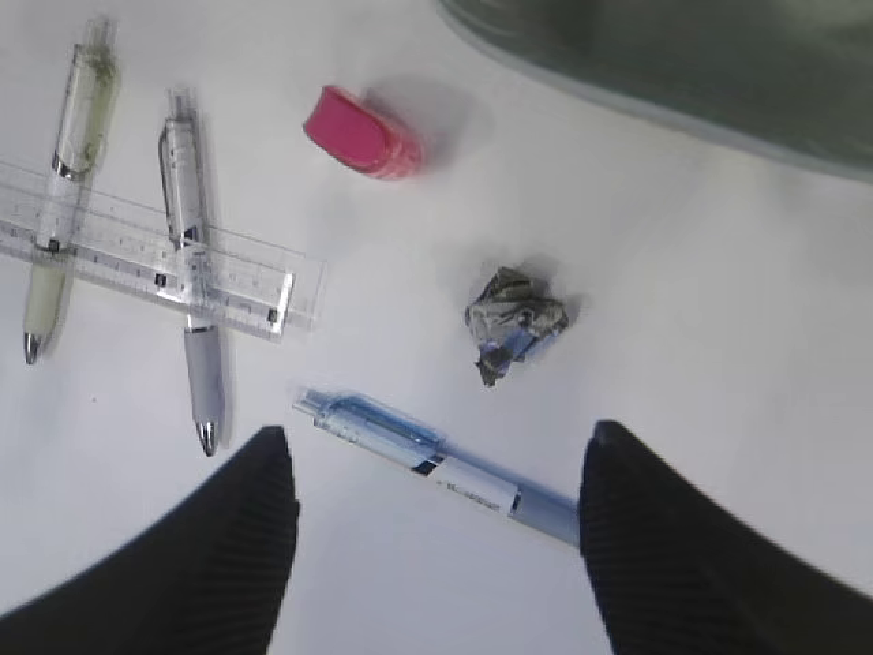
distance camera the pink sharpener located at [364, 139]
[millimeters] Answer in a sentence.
The z-distance from the camera to the pink sharpener located at [364, 139] is 215 mm.
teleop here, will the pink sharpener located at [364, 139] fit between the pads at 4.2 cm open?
yes
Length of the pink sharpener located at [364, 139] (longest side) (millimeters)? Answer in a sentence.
The longest side of the pink sharpener located at [364, 139] is approximately 41 mm.
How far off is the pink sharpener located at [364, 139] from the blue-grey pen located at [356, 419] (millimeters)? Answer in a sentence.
A string stretched from the blue-grey pen located at [356, 419] to the pink sharpener located at [364, 139] would measure 109 mm.
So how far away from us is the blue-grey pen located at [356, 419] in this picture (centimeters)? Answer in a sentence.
Along the camera's viewing axis, the blue-grey pen located at [356, 419] is 26.1 cm out.
